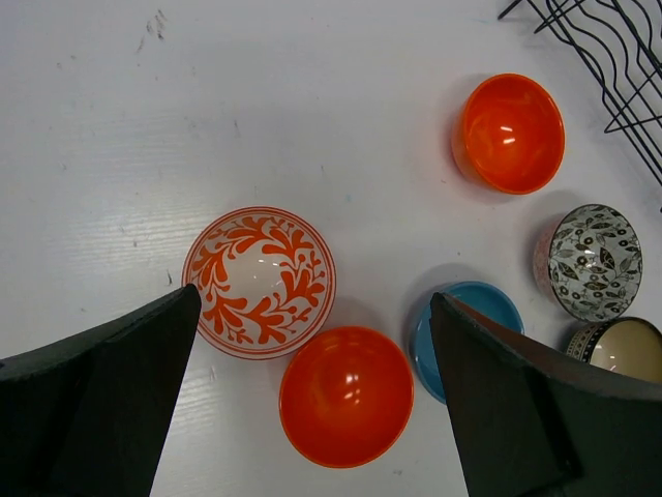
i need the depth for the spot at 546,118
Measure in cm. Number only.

38.7

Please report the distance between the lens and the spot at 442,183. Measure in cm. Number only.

41.1

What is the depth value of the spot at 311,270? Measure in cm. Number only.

33.9

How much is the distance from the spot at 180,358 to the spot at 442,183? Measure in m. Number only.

0.339

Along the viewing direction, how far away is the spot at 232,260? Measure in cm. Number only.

33.9

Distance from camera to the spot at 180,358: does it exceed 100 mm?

yep

